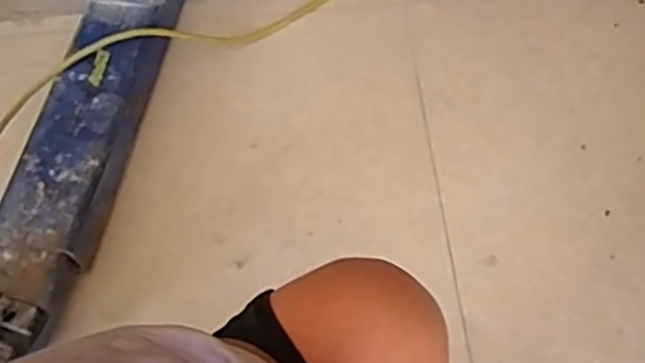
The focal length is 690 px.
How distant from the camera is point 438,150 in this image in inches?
41.31

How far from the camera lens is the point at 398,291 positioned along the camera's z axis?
416mm

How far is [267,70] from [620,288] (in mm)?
641

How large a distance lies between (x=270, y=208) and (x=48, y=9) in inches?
21.92

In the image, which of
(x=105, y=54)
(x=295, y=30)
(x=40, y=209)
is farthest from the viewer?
(x=295, y=30)

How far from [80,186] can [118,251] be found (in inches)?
4.01

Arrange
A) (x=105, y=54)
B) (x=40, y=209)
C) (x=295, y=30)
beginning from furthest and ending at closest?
(x=295, y=30), (x=105, y=54), (x=40, y=209)

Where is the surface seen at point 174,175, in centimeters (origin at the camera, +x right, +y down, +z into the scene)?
(-21.1, -0.9, 104.3)

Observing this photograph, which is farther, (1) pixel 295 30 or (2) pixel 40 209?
(1) pixel 295 30

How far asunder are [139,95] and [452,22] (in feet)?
1.721

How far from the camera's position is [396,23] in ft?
3.892

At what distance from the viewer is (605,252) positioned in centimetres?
95.1

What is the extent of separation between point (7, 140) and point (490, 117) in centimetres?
69.8

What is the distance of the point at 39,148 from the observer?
0.998m

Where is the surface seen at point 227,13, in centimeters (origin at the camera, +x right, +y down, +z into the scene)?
(-15.6, -28.5, 120.4)

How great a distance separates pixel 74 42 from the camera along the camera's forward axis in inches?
42.72

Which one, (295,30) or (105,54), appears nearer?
(105,54)

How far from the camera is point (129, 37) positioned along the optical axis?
109.6 cm

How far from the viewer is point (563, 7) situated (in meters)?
1.166

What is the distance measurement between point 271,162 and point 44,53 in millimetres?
381

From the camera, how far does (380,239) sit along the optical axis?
988mm

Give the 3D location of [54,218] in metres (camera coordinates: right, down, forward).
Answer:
(-0.340, 0.048, 0.943)
